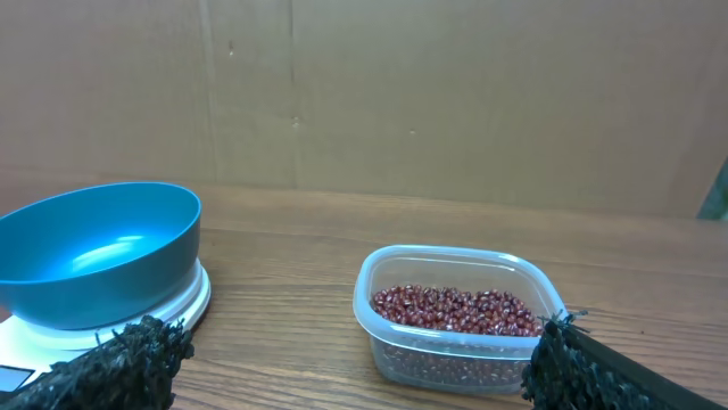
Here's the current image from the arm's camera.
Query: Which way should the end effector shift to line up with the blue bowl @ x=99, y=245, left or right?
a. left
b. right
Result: a
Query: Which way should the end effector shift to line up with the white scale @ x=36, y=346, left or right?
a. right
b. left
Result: b
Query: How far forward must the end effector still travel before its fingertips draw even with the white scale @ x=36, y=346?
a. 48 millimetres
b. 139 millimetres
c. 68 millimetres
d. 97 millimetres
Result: b
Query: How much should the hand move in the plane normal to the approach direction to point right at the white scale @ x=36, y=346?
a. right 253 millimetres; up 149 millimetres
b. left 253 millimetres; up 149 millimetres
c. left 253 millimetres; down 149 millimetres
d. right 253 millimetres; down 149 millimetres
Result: c
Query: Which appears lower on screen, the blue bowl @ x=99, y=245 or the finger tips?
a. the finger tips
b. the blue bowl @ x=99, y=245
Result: a
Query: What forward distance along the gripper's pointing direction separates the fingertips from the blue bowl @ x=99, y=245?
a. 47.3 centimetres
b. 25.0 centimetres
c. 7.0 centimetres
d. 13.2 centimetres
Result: b
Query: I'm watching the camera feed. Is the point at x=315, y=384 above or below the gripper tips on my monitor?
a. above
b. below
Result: b
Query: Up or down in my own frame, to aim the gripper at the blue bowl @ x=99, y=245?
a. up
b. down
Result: b
